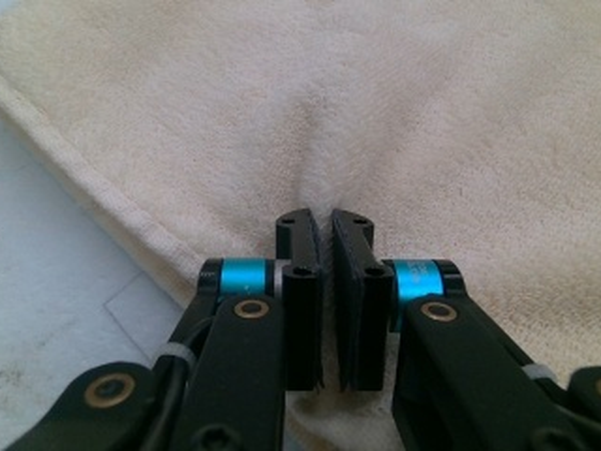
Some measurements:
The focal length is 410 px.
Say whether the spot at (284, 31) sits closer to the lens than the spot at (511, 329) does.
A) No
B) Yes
A) No

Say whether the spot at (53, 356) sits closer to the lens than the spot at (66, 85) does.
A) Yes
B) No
A) Yes

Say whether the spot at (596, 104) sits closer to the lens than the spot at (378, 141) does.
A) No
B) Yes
A) No

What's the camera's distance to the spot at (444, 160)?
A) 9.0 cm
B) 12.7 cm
B) 12.7 cm

